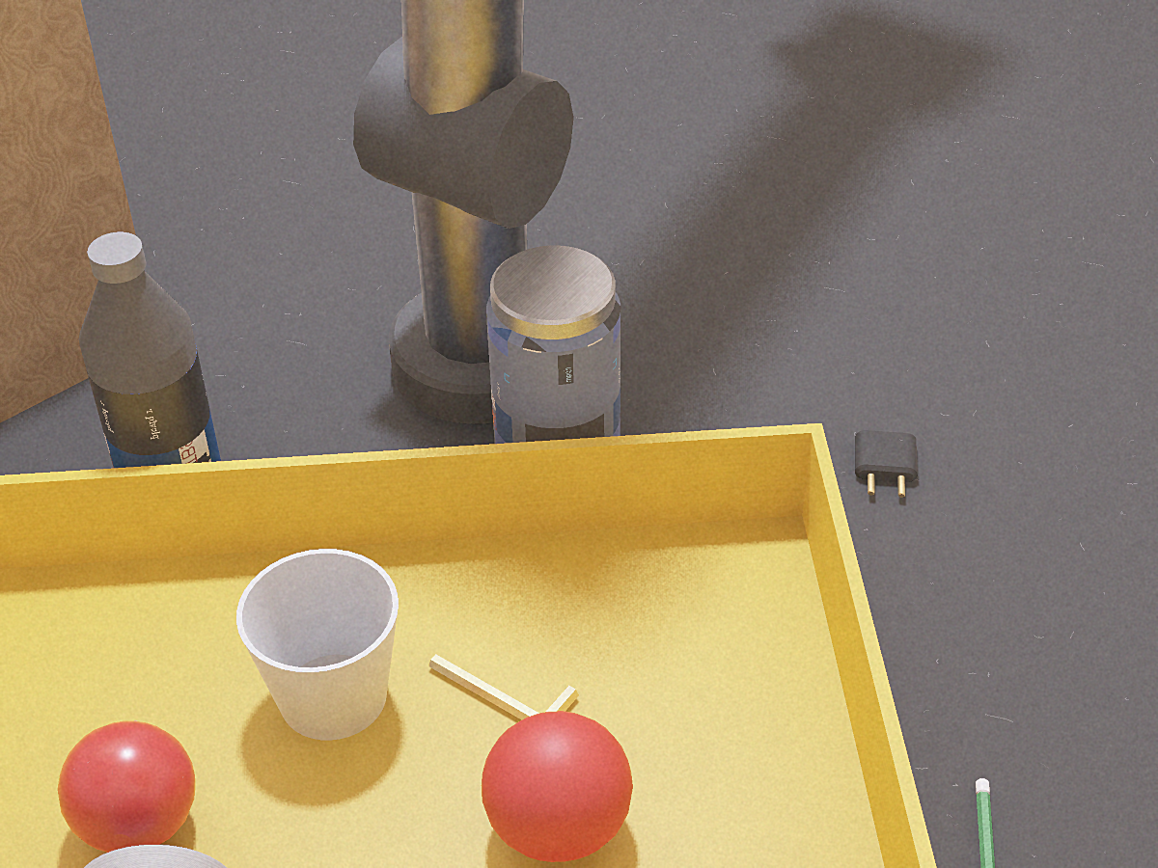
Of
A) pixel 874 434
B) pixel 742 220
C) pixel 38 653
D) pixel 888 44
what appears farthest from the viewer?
pixel 888 44

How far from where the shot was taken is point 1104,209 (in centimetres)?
133.0

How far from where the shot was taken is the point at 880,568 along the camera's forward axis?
42.24 inches

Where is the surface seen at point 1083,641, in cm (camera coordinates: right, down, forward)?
(29.5, 12.1, 103.0)

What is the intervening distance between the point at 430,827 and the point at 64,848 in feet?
0.637

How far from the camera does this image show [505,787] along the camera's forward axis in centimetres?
88.2

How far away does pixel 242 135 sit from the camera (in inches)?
55.78

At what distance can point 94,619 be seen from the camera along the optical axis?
1.048 m

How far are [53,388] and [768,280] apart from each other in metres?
0.506

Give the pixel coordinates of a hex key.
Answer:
(496,693)

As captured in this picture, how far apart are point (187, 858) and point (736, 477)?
0.405 m

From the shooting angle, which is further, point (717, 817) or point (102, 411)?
point (102, 411)

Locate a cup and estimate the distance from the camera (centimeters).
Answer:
(318, 631), 101.0 centimeters

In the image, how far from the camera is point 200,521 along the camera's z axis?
41.86 inches

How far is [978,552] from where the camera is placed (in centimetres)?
108.2

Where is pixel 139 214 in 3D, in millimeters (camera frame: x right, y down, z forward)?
(-335, -167, 1342)

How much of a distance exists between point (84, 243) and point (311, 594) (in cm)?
31.3

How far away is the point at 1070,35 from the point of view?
1.509 m

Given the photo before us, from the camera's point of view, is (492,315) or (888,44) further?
(888,44)
